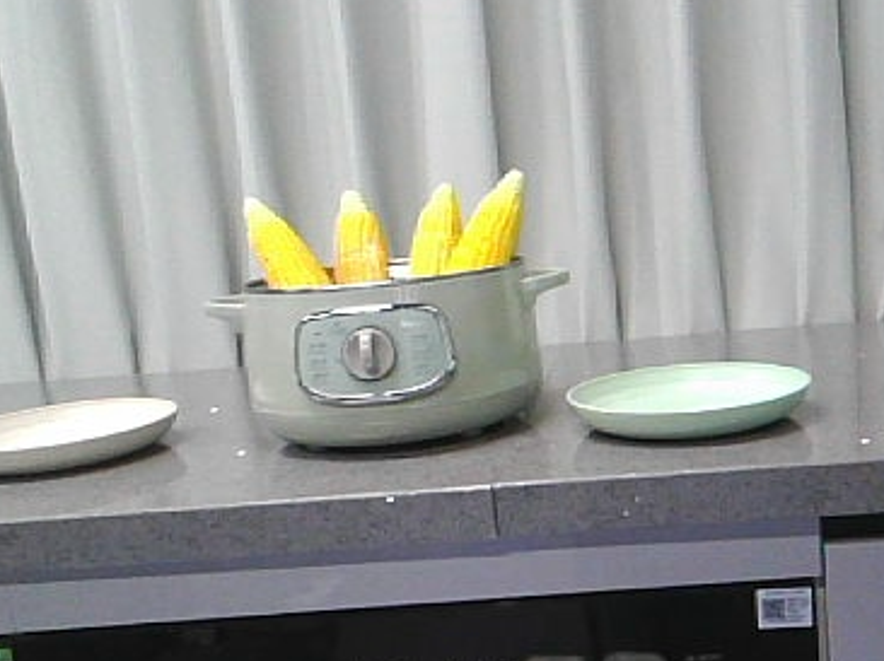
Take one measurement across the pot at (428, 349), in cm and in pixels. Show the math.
Real size ≈ 23.7 cm
Endpoints: (246, 374), (534, 336)
Size in pixels = √((534 - 246)² + (374 - 336)²) = 290 px
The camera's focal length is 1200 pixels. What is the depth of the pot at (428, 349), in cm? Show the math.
Depth = focal length · real size / size in pixels = 1200 · 23.7 / 290 = 98.1 cm
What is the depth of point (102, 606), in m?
0.888
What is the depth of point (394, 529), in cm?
85.3
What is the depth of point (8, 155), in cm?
146.1
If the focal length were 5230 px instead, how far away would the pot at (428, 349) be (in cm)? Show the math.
Depth = focal length · real size / size in pixels = 5230 · 23.7 / 290 = 427.4 cm
